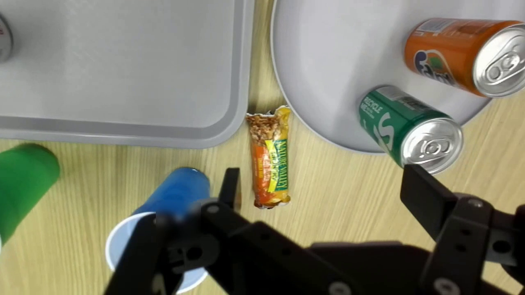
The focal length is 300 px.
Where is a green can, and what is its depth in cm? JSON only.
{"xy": [414, 131], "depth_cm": 24.1}
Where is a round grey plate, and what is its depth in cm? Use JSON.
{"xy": [338, 37], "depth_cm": 30.9}
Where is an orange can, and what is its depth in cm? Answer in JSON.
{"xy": [465, 52], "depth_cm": 22.7}
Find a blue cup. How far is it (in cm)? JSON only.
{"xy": [183, 189], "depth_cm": 30.9}
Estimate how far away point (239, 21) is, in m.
0.290
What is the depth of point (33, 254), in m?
0.404
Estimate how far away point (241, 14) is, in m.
0.285
